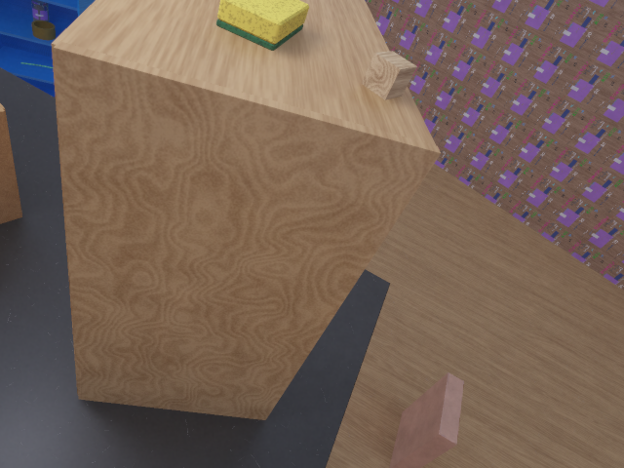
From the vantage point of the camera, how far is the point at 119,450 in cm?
62.6

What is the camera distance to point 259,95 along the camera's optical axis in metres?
0.339

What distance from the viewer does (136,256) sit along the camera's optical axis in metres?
0.437

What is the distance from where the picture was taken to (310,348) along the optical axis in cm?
58.0

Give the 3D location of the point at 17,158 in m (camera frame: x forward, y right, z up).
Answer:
(0.959, -0.698, 0.179)

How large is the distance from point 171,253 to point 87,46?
20.7 centimetres

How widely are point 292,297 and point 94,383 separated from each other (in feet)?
1.186

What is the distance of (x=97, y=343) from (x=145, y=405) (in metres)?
0.188

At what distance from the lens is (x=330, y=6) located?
0.592 m

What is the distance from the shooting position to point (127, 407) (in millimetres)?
672

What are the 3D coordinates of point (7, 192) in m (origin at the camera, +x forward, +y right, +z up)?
(0.790, -0.594, 0.081)

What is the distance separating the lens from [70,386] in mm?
662

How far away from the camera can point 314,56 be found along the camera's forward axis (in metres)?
0.438

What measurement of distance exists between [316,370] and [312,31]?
2.017 feet

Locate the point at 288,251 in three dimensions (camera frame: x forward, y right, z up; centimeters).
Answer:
(44.4, -2.6, -1.8)

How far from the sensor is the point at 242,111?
331 mm

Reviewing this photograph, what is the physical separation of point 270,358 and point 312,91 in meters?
0.375
